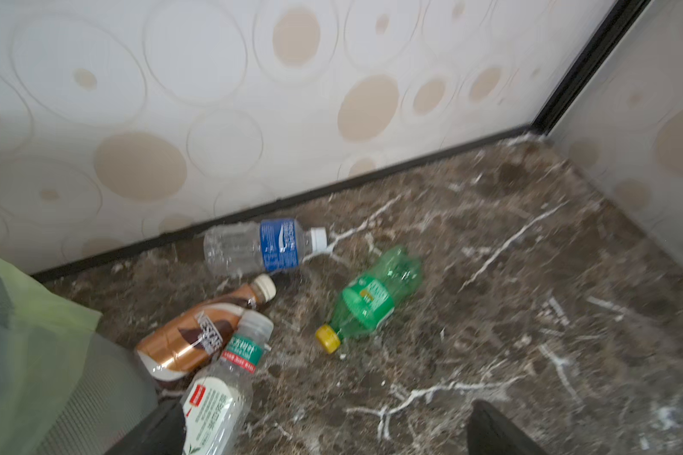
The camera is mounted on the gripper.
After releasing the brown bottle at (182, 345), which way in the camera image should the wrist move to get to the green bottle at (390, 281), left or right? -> Right
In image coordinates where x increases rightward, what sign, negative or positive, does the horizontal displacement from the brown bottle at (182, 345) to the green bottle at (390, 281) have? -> Positive
